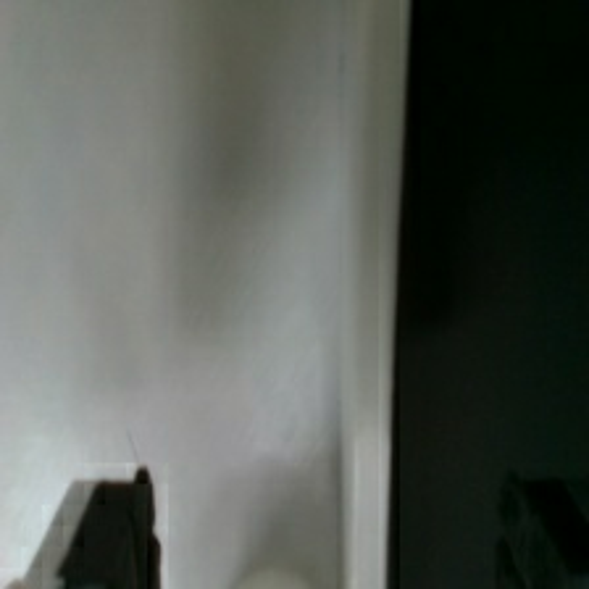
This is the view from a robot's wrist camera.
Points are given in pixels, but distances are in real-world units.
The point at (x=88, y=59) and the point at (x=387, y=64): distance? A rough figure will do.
7cm
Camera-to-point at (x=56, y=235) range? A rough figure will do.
10cm
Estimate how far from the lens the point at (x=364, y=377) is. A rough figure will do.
11cm
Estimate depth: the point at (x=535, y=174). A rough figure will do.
10cm
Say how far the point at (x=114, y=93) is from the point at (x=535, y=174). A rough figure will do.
10cm
